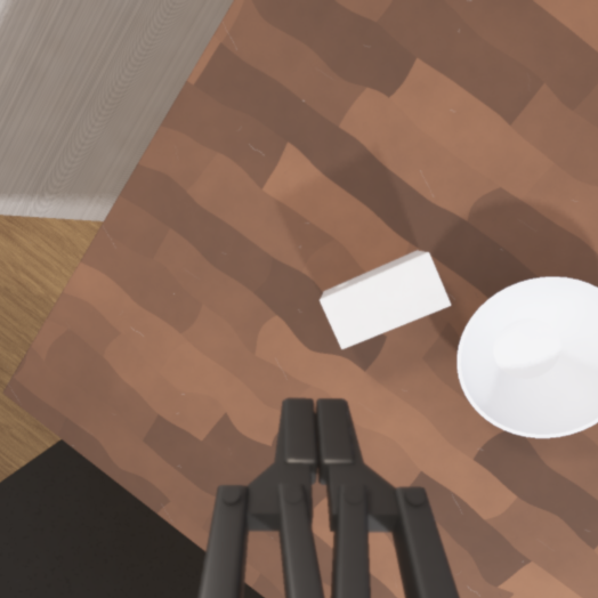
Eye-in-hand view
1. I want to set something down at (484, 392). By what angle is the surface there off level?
43 deg
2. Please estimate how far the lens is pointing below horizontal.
79 deg
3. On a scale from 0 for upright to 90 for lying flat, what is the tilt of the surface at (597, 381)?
47 deg
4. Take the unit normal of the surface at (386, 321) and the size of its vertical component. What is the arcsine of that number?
90 deg
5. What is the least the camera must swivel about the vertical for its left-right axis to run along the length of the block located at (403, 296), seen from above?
25 deg
